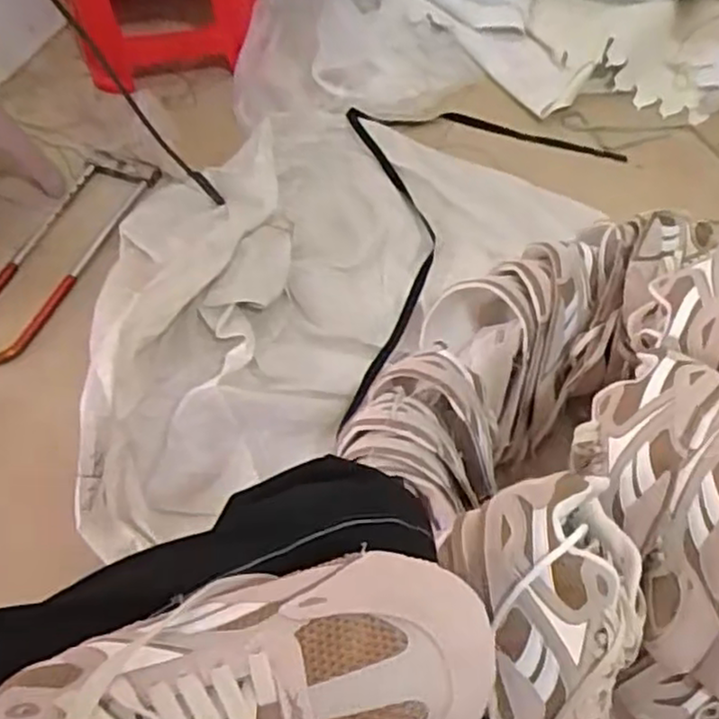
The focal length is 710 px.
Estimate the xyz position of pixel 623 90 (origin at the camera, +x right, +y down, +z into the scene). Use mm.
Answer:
(484, -478, 1279)

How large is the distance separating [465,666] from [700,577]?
13.49 inches

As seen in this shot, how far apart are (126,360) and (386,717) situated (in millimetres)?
692

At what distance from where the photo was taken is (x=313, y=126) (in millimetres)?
1204

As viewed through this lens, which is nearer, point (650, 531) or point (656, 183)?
point (650, 531)

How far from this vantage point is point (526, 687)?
19.39 inches

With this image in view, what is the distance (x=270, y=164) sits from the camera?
109.4 centimetres

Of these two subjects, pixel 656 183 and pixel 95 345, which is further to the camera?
pixel 656 183

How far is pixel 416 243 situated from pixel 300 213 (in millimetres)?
190

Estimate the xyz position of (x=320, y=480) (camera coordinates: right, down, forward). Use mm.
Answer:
(-22, 79, 447)

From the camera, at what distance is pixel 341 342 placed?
973mm

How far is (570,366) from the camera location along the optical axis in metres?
0.793

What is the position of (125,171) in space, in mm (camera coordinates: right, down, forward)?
(-352, -283, 1183)

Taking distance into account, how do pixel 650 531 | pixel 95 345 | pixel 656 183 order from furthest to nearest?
pixel 656 183, pixel 95 345, pixel 650 531

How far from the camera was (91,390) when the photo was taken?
86.1 cm

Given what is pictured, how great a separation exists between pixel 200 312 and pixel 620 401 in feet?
1.889

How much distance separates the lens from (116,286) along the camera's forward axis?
972 millimetres

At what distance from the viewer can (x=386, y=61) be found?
125.9cm

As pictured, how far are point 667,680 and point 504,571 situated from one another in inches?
9.90

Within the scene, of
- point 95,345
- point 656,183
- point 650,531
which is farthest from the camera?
point 656,183

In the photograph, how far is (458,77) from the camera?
4.474 ft

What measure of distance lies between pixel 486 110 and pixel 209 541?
3.436 feet
